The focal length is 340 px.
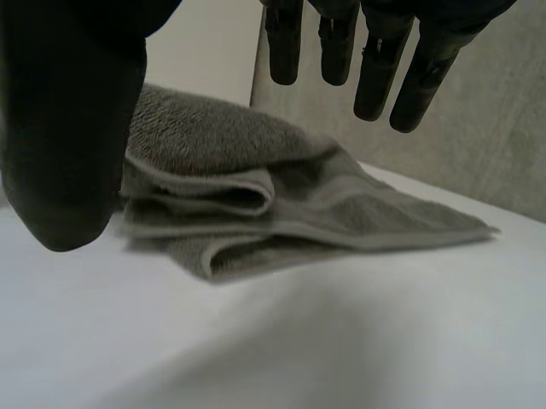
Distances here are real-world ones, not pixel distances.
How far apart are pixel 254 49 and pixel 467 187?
0.574 metres

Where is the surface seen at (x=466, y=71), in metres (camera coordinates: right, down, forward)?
(0.327, -0.218, 0.555)

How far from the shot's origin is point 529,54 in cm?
49.7

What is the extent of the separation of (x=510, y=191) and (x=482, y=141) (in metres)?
0.092

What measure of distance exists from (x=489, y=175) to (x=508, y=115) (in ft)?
0.326

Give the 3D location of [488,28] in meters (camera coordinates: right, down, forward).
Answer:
(0.345, -0.274, 0.526)

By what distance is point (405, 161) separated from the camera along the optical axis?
0.649m

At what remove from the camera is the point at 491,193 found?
560mm

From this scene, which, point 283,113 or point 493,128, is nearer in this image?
point 493,128

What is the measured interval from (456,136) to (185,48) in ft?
1.817

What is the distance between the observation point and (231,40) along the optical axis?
2.525 feet

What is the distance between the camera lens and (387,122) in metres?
0.661

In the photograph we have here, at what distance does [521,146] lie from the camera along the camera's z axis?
0.522 meters

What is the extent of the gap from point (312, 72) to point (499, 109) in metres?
0.378

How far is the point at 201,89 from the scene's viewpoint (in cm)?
76.6

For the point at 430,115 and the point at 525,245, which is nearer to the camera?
the point at 525,245

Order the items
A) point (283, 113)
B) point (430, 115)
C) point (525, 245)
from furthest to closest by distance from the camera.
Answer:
point (283, 113) → point (430, 115) → point (525, 245)

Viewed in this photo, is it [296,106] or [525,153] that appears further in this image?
[296,106]

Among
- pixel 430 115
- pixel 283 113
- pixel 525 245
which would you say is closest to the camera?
pixel 525 245

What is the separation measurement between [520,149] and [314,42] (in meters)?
0.454

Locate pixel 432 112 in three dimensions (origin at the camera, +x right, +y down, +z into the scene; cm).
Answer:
(29.1, -16.1, 60.0)

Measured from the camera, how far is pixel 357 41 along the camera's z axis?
67.0cm

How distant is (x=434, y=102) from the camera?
0.595 m
